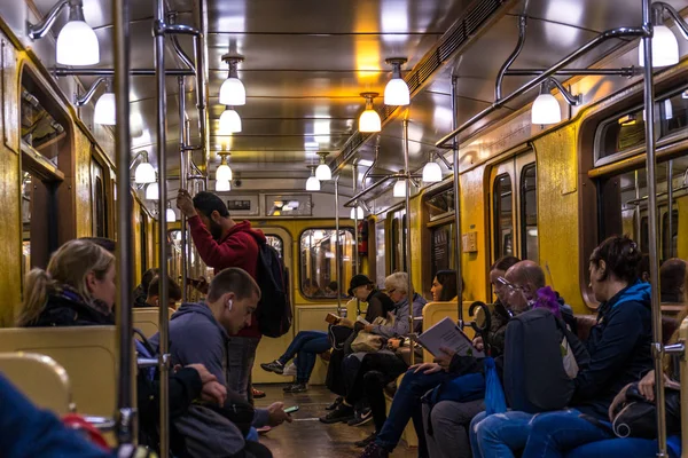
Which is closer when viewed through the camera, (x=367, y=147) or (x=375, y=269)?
(x=367, y=147)

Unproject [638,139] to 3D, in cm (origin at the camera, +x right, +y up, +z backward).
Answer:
(160, 49, -531)

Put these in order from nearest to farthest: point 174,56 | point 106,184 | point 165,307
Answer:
point 165,307 < point 174,56 < point 106,184

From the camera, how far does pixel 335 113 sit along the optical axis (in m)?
8.75

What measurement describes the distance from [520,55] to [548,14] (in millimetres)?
951

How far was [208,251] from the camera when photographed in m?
4.65

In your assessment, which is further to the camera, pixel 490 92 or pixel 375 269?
pixel 375 269

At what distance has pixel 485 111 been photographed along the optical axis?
513 centimetres

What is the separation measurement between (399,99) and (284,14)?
920 millimetres

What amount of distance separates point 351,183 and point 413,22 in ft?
23.3

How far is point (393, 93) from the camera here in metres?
5.94

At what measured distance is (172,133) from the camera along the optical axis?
956 centimetres

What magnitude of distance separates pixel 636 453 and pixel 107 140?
495cm

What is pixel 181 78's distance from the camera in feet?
16.4

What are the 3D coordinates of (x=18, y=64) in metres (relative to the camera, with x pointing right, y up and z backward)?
(-1.39, 0.71, -4.18)

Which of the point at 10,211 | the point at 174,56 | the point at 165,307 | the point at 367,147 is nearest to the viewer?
the point at 165,307

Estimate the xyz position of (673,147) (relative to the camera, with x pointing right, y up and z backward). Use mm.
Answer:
(1584, 394, -4680)

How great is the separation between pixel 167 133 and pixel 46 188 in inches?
158

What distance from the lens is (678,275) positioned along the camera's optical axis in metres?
4.68

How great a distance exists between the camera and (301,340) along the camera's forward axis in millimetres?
11086

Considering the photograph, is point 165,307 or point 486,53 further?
point 486,53

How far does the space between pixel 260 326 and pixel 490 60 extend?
2388 millimetres

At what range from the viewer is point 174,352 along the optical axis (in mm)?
3512
